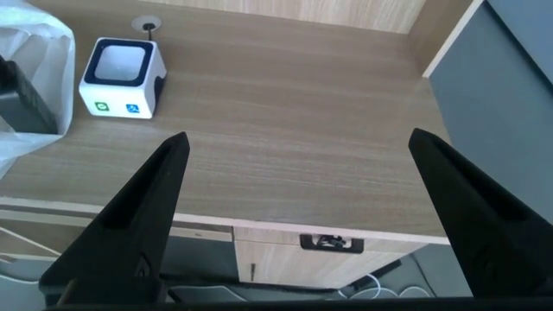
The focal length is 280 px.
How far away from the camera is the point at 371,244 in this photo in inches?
19.22

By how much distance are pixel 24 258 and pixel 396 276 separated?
51.94 inches

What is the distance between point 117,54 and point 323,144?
0.35m

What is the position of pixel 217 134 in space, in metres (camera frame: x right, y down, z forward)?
(-0.096, -0.032, 0.454)

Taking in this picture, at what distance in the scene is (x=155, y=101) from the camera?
1.512ft

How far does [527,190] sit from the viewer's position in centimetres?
134.8

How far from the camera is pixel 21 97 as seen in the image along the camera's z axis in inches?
13.56

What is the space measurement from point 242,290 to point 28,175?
83.5cm

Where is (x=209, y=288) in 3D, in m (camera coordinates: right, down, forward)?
(-0.246, 0.485, 1.026)

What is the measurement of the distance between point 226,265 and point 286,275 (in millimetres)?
323

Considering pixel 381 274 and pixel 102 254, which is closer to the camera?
pixel 102 254

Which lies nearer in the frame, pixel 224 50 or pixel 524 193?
pixel 224 50

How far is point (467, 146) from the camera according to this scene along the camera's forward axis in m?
1.47

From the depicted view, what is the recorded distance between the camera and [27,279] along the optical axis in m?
0.92

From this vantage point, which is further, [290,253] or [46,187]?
[290,253]

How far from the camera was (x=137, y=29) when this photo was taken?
0.56 metres

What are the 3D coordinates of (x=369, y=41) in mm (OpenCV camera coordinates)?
(210, -260, 649)

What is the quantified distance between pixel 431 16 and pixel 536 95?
176.9cm

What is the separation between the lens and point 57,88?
43.5 centimetres

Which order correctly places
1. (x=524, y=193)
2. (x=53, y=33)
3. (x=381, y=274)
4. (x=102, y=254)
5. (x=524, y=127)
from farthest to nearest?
(x=524, y=127) → (x=524, y=193) → (x=381, y=274) → (x=53, y=33) → (x=102, y=254)

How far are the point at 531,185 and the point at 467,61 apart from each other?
3.024 ft

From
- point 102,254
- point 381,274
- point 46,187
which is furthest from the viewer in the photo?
point 381,274

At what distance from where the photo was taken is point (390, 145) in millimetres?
488
